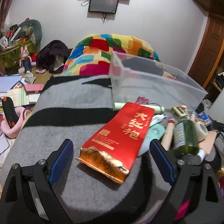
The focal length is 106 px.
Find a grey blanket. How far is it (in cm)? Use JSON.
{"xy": [70, 110], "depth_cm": 16.7}
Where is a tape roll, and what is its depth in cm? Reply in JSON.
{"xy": [201, 128], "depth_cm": 14.7}
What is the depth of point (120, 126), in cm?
13.9
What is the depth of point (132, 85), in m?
0.181
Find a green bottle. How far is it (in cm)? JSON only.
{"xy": [186, 136], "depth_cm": 11.8}
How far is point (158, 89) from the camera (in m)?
0.190
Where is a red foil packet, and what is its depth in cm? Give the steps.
Position in the image: (121, 136)
Endpoints: (99, 129), (140, 148)
Apparent size = sqrt((140 - 99)**2 + (148 - 129)**2) = 45 px
True size ~ 5.3 cm
Distance = focal length * true size / apparent size = 106 * 5.3 / 45 = 12.5 cm
